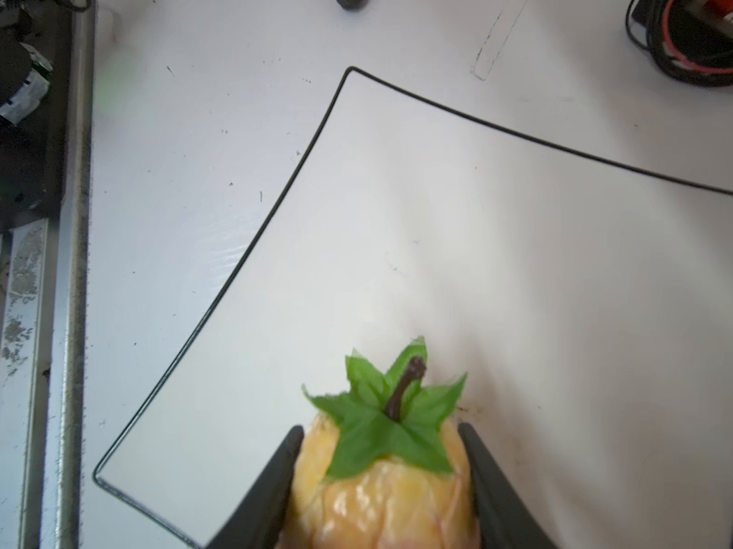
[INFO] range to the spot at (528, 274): 14 centimetres
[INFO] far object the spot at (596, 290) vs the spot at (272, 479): The spot at (596, 290)
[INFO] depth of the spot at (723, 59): 15 centimetres
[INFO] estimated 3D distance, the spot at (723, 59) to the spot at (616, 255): 13 centimetres
